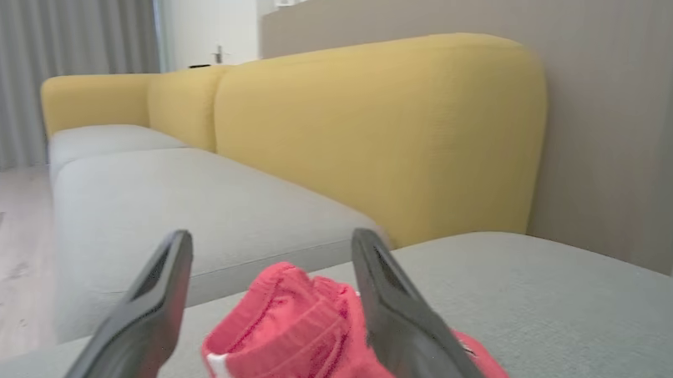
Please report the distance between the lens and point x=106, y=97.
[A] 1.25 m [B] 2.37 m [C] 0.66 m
B
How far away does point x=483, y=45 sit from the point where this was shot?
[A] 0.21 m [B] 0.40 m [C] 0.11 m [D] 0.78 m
D
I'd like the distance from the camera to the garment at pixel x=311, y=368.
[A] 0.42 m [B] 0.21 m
B
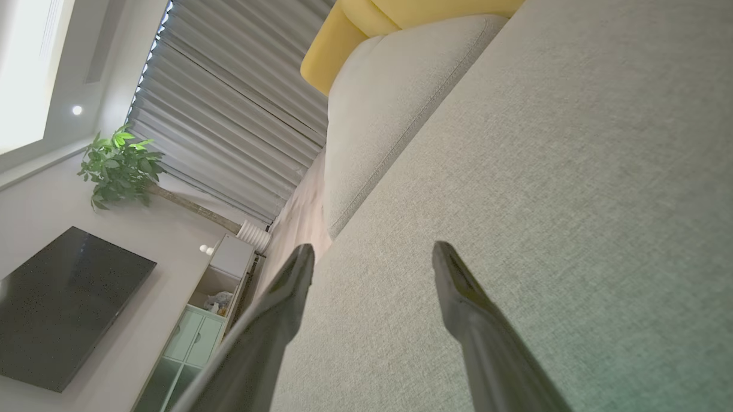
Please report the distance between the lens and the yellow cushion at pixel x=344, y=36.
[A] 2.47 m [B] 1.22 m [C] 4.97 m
A
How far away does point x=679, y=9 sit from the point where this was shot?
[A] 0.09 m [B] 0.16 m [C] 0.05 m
B
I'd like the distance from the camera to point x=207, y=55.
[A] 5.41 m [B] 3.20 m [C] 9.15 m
B
